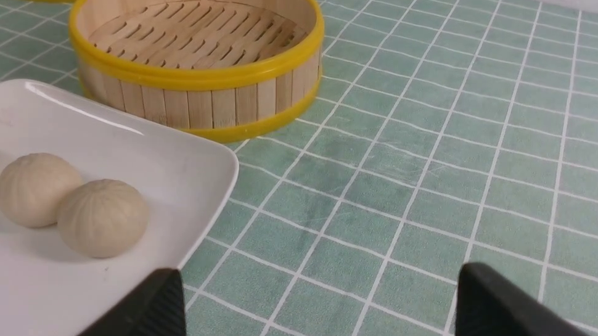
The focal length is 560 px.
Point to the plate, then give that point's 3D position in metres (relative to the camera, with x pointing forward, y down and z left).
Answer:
(186, 161), at (0.423, -0.005, 0.085)

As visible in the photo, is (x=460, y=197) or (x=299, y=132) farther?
(x=299, y=132)

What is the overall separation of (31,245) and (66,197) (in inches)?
1.60

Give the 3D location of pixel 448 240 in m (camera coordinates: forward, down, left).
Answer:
(0.391, 0.050, -0.104)

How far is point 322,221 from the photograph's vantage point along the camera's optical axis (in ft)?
1.307

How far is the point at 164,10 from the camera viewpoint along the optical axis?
1.922ft

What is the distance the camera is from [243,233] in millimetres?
385

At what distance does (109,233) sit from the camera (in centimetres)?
33.8

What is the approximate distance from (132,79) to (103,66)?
2.7cm

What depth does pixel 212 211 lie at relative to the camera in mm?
371

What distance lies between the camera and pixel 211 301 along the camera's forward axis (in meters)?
0.340

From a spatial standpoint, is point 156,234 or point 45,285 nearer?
point 45,285

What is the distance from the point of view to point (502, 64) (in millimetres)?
590

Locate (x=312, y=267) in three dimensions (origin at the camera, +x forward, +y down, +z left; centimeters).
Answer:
(36.6, 6.5, -0.9)

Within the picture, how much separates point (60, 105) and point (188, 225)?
0.174 meters

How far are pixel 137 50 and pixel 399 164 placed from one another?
26.3 centimetres

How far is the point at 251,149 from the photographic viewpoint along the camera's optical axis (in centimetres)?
45.7

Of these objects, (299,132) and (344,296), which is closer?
(344,296)
